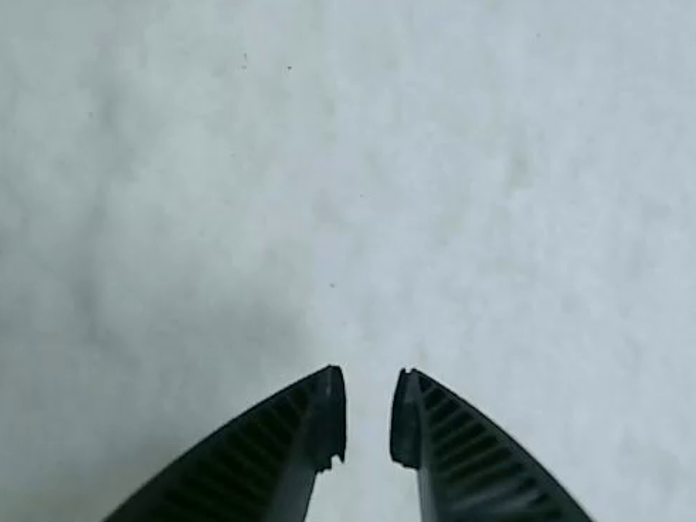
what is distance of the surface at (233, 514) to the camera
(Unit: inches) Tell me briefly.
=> Estimated at 3.5 inches.
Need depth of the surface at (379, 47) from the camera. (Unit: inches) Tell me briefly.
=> The surface at (379, 47) sits about 6.8 inches away.
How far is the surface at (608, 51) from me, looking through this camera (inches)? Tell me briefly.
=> Its depth is about 7.7 inches.
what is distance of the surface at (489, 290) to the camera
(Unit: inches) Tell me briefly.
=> It's roughly 6.5 inches from the lens.
